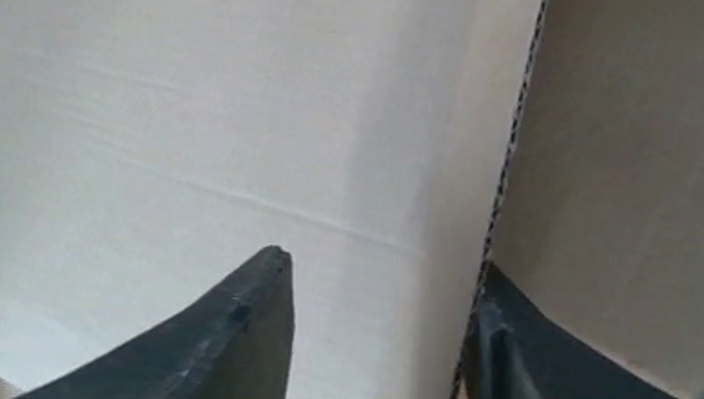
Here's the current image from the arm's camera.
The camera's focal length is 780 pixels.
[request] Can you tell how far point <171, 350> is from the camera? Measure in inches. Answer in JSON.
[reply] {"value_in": 3.8}
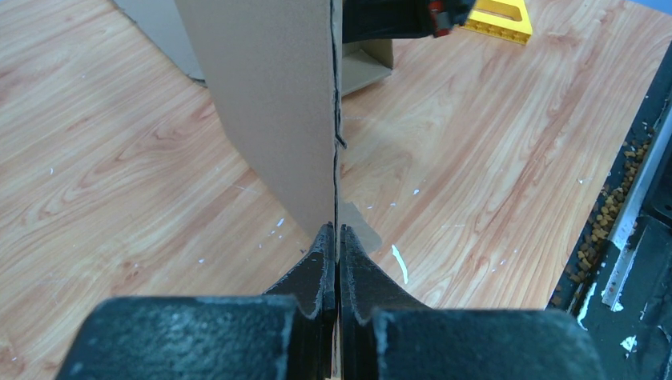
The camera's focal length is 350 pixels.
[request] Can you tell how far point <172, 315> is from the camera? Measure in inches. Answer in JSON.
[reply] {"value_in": 1.3}
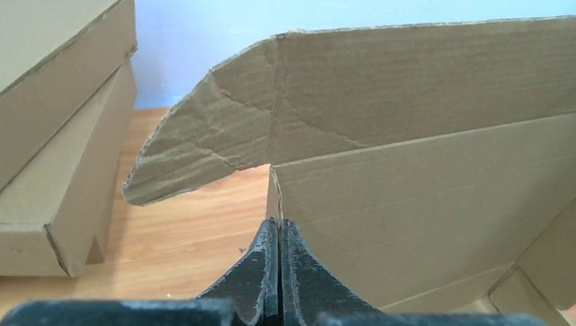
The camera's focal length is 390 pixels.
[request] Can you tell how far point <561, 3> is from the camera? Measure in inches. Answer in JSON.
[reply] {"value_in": 27.5}
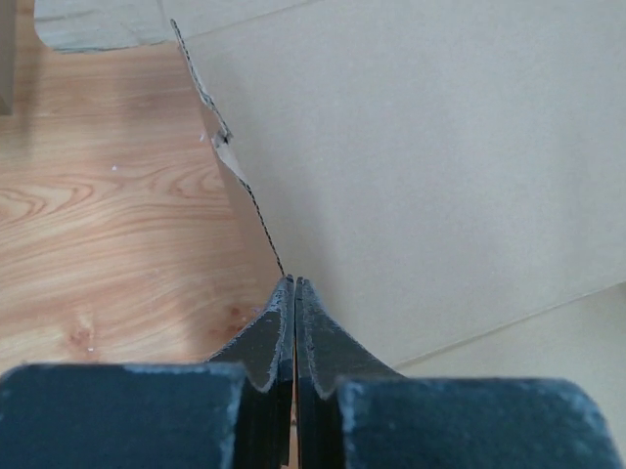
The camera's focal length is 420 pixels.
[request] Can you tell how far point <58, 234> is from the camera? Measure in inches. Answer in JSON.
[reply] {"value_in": 10.2}
